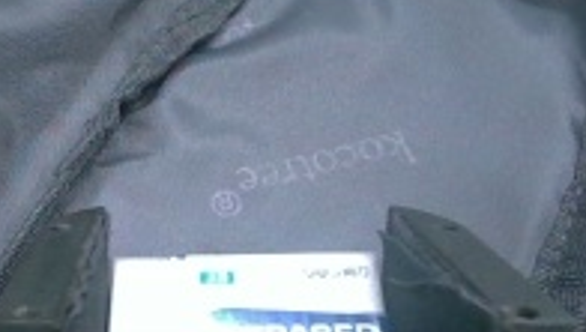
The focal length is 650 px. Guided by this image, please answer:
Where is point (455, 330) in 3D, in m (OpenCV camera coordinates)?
(0.018, 0.019, 0.078)

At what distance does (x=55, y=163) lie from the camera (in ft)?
0.433

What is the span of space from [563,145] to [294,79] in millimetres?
56

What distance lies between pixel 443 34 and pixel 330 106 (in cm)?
3.2

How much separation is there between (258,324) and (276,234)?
0.142 ft

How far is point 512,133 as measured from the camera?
0.463 feet

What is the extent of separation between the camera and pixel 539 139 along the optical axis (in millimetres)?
140

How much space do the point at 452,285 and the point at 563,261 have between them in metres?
0.057

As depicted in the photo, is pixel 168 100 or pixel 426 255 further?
pixel 168 100

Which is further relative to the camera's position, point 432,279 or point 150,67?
point 150,67

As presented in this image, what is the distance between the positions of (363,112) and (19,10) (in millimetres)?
76

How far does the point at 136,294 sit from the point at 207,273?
0.035 ft

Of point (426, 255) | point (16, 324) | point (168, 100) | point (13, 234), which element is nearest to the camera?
point (16, 324)

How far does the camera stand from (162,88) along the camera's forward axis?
0.477 ft

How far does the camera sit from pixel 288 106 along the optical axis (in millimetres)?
146

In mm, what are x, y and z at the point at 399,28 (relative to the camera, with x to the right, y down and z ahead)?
(23, -31, 158)

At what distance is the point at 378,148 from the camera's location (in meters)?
0.142

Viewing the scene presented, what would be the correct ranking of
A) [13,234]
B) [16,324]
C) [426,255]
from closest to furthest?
[16,324], [426,255], [13,234]

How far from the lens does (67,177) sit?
0.426ft

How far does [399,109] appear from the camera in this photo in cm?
14.7

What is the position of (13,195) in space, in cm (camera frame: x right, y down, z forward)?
(-5.7, 0.6, 12.6)

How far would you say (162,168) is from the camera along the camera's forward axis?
13.5 centimetres
